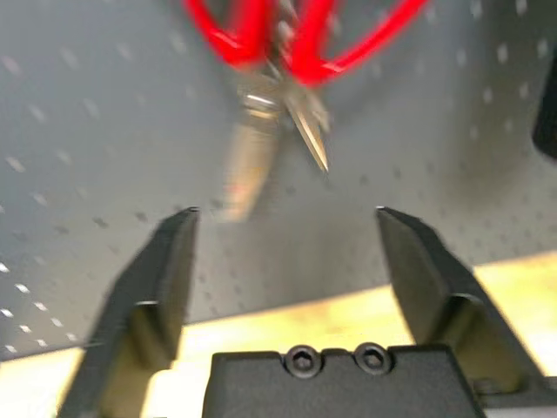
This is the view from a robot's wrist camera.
**Question:** I'd like the distance from the camera to the spot at (x=238, y=344).
**Answer:** The distance between the lens and the spot at (x=238, y=344) is 300 millimeters.

**Question:** Find the distance between the spot at (x=500, y=405) and the camera.
**Answer:** The spot at (x=500, y=405) lies at roughly 61 millimeters from the camera.

**Question:** depth from camera for the spot at (x=254, y=176)
**Answer:** The distance from the camera to the spot at (x=254, y=176) is 208 millimeters.

**Question:** Estimate depth: the spot at (x=503, y=299).
**Answer:** The scene depth at the spot at (x=503, y=299) is 307 millimeters.

**Question:** How far is the spot at (x=212, y=345) from where the picture was taken?
**Answer:** The distance between the lens and the spot at (x=212, y=345) is 300 millimeters.

